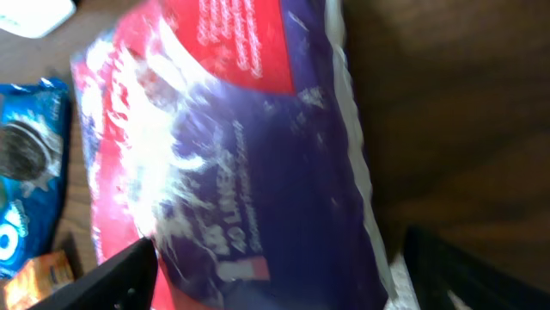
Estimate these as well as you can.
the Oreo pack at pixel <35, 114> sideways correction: Left 19 cm
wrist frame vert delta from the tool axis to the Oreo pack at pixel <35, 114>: Up 1 cm
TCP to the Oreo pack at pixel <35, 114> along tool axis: 14 cm
